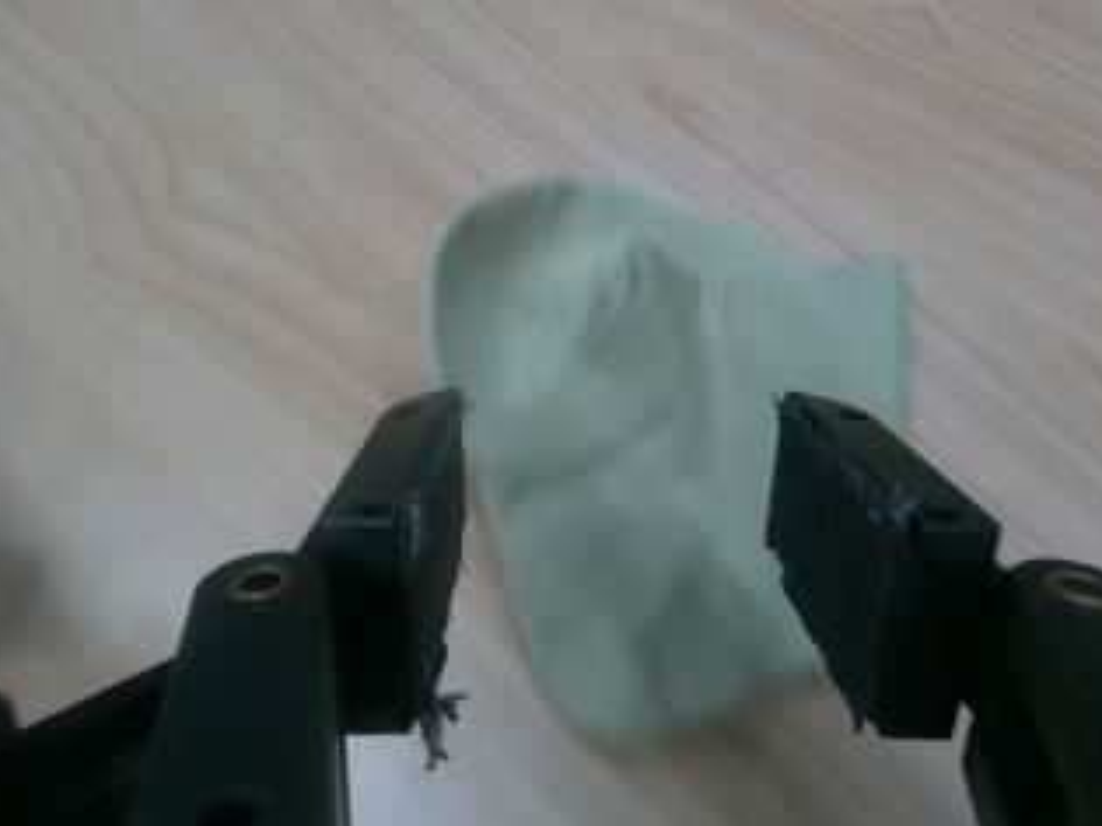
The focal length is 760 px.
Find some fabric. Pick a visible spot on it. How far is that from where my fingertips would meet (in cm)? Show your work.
Where the fingertips would meet: pixel (604, 463), depth ≈ 11.2 cm
Fabric: pixel (624, 320), depth ≈ 16.7 cm
Forward = object depth − fingertip depth = 16.7 − 11.2 = 5.5 cm
Right of the fingertips ≈ 0.9 cm
Down from the fingertips ≈ -2.8 cm
Distance = √(forward² + right² + down²) = √(5.5² + 0.9² + (-2.8)²) = 6.2 cm
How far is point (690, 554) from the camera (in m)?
0.151
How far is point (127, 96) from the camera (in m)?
0.221
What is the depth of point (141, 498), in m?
0.171
